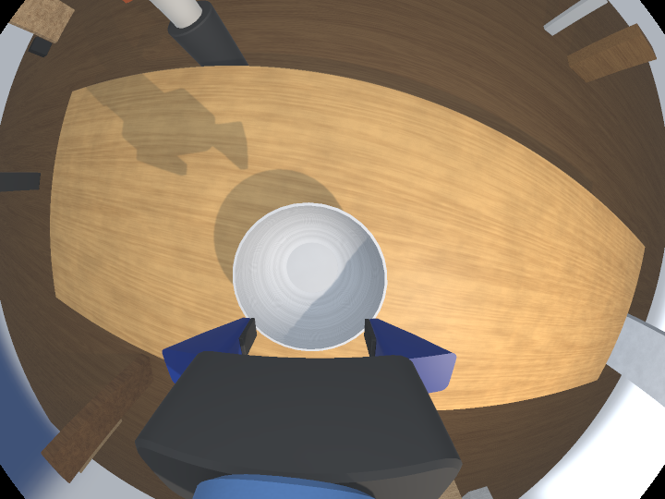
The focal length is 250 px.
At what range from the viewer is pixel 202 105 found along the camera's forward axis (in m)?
0.29

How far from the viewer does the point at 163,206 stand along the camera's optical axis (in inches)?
12.32

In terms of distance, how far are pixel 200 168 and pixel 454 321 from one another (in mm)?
453

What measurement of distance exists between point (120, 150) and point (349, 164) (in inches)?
15.64

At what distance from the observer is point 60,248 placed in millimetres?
319

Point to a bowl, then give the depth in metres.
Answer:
(309, 276), 0.331 metres

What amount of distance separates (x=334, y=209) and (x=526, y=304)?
1.325 feet

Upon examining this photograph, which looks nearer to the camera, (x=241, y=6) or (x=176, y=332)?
(x=176, y=332)

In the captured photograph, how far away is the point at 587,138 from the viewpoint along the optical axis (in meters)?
0.85

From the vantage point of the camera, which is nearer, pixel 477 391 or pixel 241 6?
pixel 477 391

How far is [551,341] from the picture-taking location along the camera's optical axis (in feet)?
1.23

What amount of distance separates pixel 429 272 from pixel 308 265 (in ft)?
0.57

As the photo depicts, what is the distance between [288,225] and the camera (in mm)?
299

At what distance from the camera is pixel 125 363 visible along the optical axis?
1.07 m

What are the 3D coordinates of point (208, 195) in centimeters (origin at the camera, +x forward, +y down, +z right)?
(31.2, -7.6, -17.6)

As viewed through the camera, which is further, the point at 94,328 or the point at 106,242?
the point at 94,328

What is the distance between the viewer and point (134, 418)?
118.3 cm

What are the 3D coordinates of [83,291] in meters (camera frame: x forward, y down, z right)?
(0.337, 0.092, -0.548)
